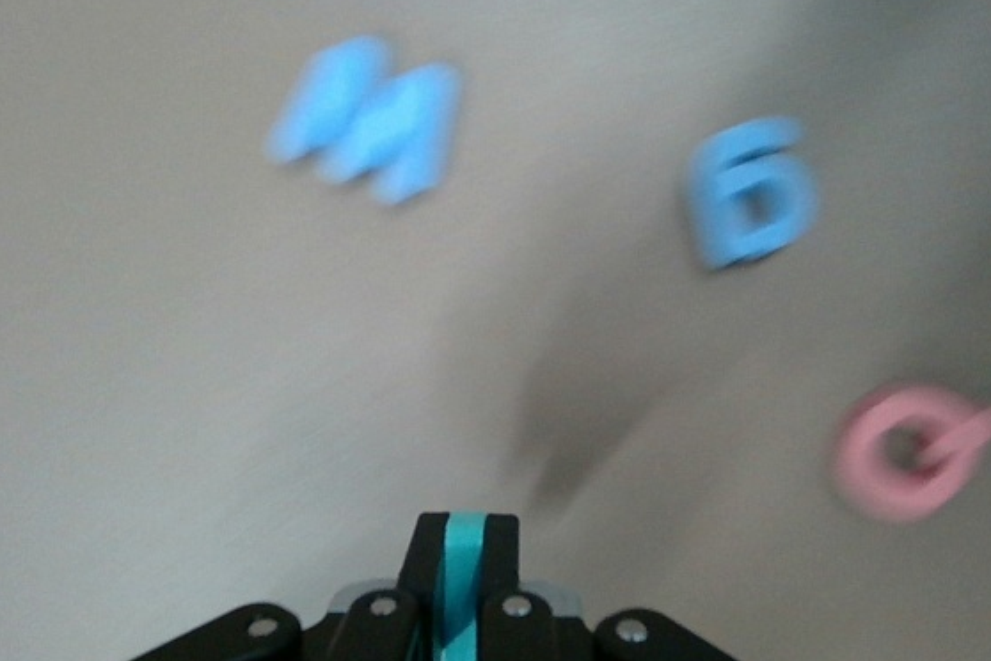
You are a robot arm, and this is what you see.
**Question:** Would a block dropped immediately to the image-left of the red letter located at <910, 450> crowd the space between the red letter located at <910, 450> and the teal letter located at <455, 589>?
**Answer:** yes

**Question:** Which way should a virtual pan shift the view, left or right, so that the red letter located at <910, 450> drifts toward the edge?
**Answer:** left

**Question:** If objects in the photo were listed from top to bottom, which of the teal letter located at <455, 589> or the red letter located at <910, 450> would come later?
**Answer:** the teal letter

